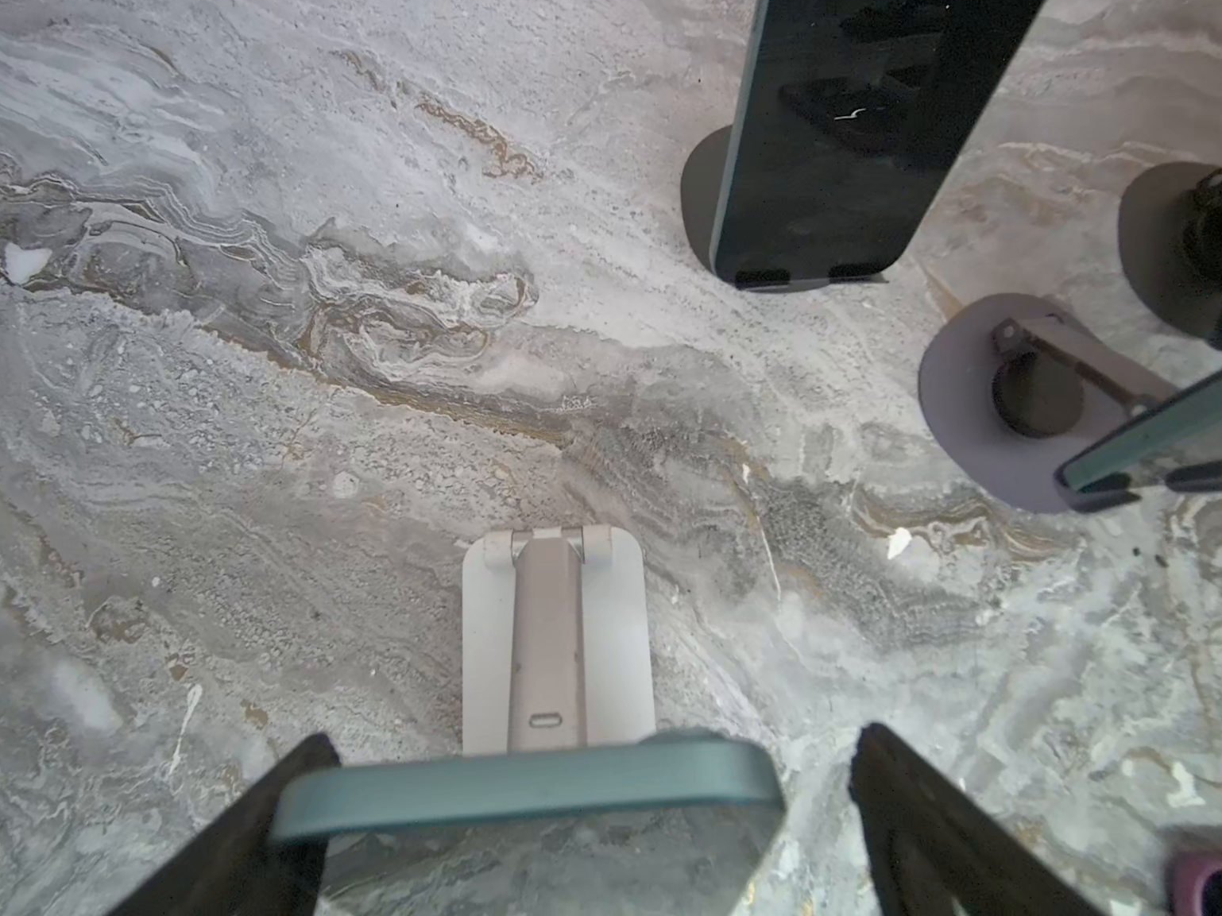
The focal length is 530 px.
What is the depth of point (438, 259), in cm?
23.6
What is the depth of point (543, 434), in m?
0.217
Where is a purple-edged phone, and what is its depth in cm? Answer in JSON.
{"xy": [1216, 884], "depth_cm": 17.2}
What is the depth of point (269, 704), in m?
0.194
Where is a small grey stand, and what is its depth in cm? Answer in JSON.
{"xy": [1025, 391], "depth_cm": 21.3}
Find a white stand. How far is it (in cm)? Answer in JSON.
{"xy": [554, 586], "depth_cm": 16.9}
